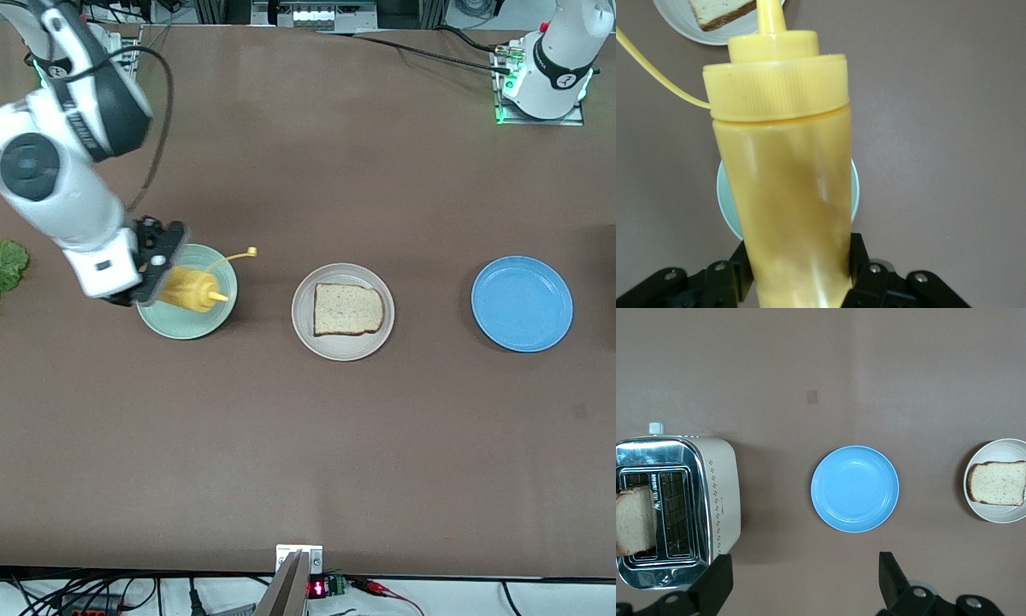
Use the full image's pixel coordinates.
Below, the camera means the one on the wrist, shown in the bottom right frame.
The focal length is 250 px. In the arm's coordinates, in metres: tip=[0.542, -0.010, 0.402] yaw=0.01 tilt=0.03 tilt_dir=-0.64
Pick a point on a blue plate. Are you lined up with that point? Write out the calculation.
Blue plate: pixel (855, 488)
Going straight down, the gripper lands at: (813, 474)
Error right in the picture ≈ 0.093 m
Error up in the picture ≈ -0.038 m
Picture right, in the arm's axes = (cos(yaw), sin(yaw)) = (cos(0.01), sin(0.01)) = (1.000, 0.010)
Picture up, in the arm's axes = (-sin(yaw), cos(yaw)) = (-0.010, 1.000)
Move = error right * picture right + error up * picture up = 0.093 * (1.000, 0.010) + (-0.038) * (-0.010, 1.000) = (0.093, -0.037) m
Goal = tip + move = (0.542, -0.010) + (0.093, -0.037) = (0.635, -0.047) m
Distance to move = sqrt(0.093^2 + (-0.037)^2) = 0.100 m
Lined up (within 0.02 m)? 0.100 >= 0.02, so no
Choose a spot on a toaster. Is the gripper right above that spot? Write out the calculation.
Toaster: pixel (712, 494)
Going straight down, the gripper lands at: (813, 474)
Error right in the picture ≈ -0.168 m
Error up in the picture ≈ -0.009 m
Picture right, in the arm's axes = (cos(yaw), sin(yaw)) = (cos(0.01), sin(0.01)) = (1.000, 0.010)
Picture up, in the arm's axes = (-sin(yaw), cos(yaw)) = (-0.010, 1.000)
Move = error right * picture right + error up * picture up = -0.168 * (1.000, 0.010) + (-0.009) * (-0.010, 1.000) = (-0.168, -0.011) m
Goal = tip + move = (0.542, -0.010) + (-0.168, -0.011) = (0.374, -0.021) m
Distance to move = sqrt((-0.168)^2 + (-0.011)^2) = 0.168 m
Lined up (within 0.02 m)? 0.168 >= 0.02, so no
